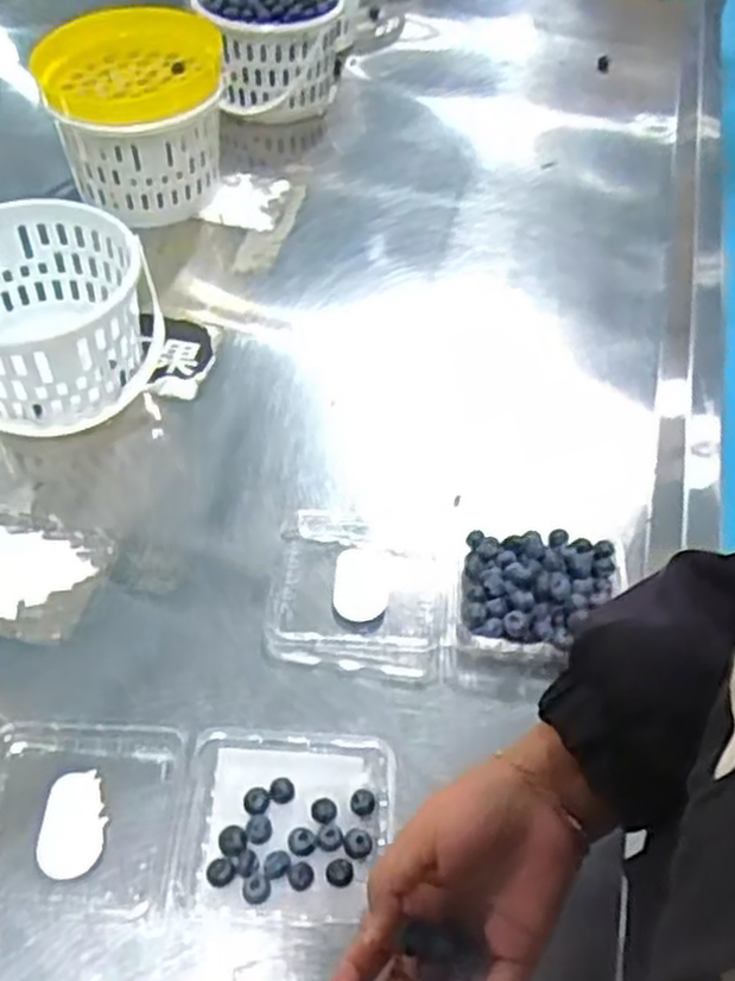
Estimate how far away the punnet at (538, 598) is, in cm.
64.2
